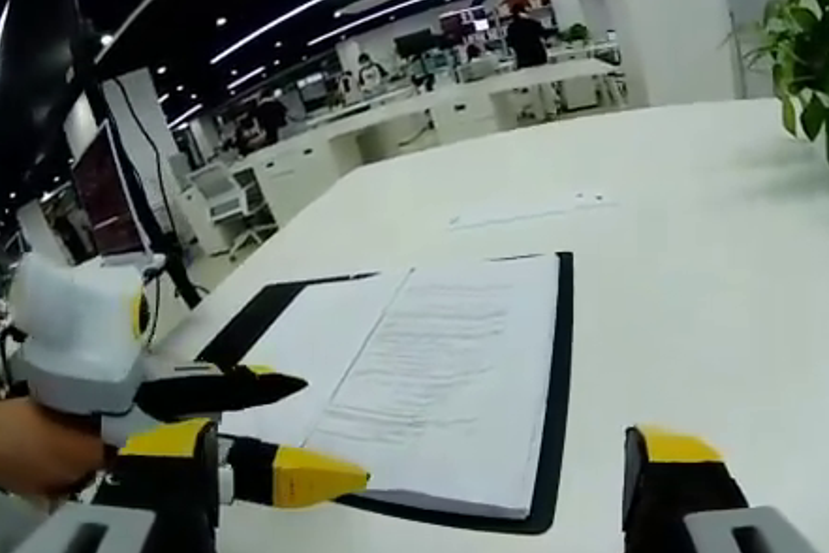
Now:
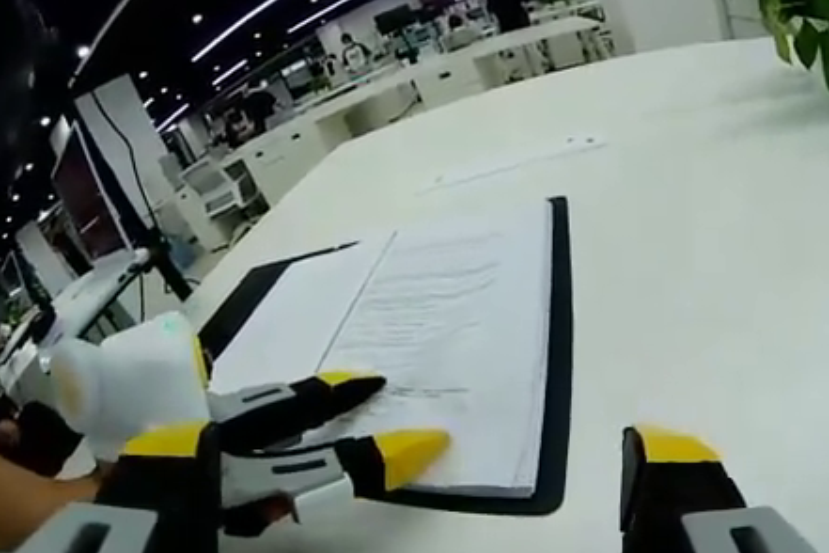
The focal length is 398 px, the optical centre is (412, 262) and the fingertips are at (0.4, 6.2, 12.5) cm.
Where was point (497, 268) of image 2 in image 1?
[505, 316]
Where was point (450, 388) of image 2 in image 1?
[457, 419]
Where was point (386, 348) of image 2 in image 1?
[400, 378]
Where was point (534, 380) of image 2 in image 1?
[534, 415]
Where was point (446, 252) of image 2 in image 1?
[459, 295]
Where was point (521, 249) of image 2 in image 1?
[529, 299]
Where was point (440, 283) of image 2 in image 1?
[452, 324]
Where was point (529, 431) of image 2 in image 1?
[527, 460]
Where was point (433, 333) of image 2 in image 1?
[443, 369]
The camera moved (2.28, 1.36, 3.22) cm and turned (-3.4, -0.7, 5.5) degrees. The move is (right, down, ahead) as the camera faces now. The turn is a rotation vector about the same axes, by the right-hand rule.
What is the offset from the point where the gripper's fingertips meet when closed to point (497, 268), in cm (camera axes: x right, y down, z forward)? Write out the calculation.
Match in image 1: (505, 316)
Lens distortion: too large to triangulate
Estimated depth ≈ 32.9 cm
Right of the camera = (x − centre x) × depth ÷ focal length = (497 − 412) × 32.9 ÷ 398 = 7.0 cm
Down from the camera = (y − centre y) × depth ÷ focal length = (268 − 262) × 32.9 ÷ 398 = 0.5 cm
Offset = (right, down, depth) − fingertips = (7.0, 0.5, 32.9) − (0.4, 6.2, 12.5) = (6.6, -5.7, 20.4) cm
Between the fingers? no
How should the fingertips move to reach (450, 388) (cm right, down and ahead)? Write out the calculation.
Match in image 1: (457, 419)
Lens distortion: too large to triangulate
Estimated depth ≈ 24.3 cm
Right of the camera ≈ 2.4 cm
Down from the camera ≈ 8.0 cm
Offset = (right, down, depth) − fingertips = (2.4, 8.0, 24.3) − (0.4, 6.2, 12.5) = (2.0, 1.8, 11.8) cm
Between the fingers? no
